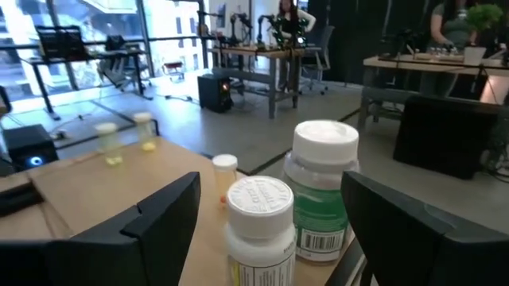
- Asked to hand over the left-hand one of the two as seen in the picture, which would you give, the small white-capped bottle at (106,128) or the white bottle at (258,229)?
- The small white-capped bottle.
- A time-of-flight sensor at the camera times light round trips. Which gives the longer round trip: the small white-capped bottle at (106,128) or the white bottle at (258,229)?
- The small white-capped bottle.
- From the camera's view, which side of the small white-capped bottle at (106,128) faces away from the white bottle at (258,229), left or right, so a sideways reach there won't hit the white bottle at (258,229)?
- Left.
- With focus locked on the small white-capped bottle at (106,128), does the white cap at (260,195) sit behind the focus or in front of the focus?
- In front of the focus.
